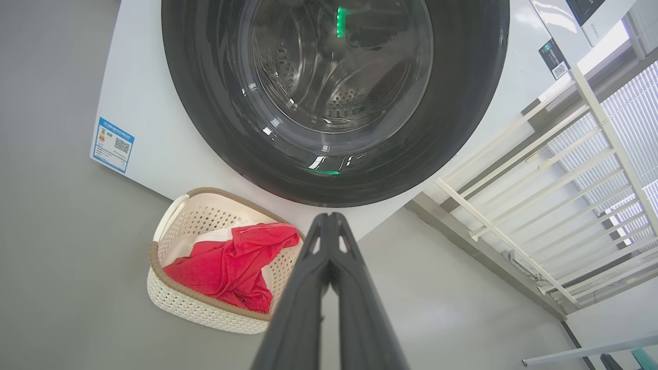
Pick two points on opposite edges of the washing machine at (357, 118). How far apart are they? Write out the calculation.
Actual size ≈ 74.5 cm
Edge pixels: (96, 118), (511, 118)
Size in the image = 511 − 96 = 415 px
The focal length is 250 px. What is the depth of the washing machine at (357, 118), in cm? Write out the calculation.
Distance from the camera = focal length × actual size / size in the image = 250 × 74.5 / 415 = 44.9 cm
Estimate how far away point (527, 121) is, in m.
1.319
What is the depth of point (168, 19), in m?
0.332
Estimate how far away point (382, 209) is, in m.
0.553
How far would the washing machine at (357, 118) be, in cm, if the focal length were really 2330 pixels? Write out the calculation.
Distance from the camera = focal length × actual size / size in the image = 2330 × 74.5 / 415 = 418.3 cm
